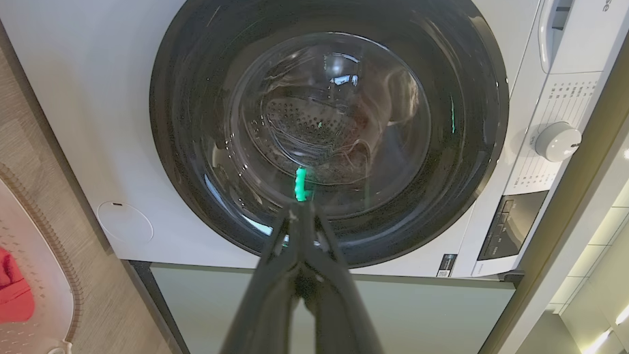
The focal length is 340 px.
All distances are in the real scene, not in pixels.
What's the as-the-crow-flies distance from point x=35, y=37 to point x=550, y=97?

694 millimeters.

Please compare point x=324, y=57 and point x=209, y=175 and say which is nearer to the camera.

Point x=324, y=57.

Need depth of point x=35, y=37 from the camera.

441 millimeters.

Is the camera closer to point x=65, y=296 than to point x=556, y=16?

No.

Tell me the distance from the viewpoint to point x=550, y=97.

414 millimeters.

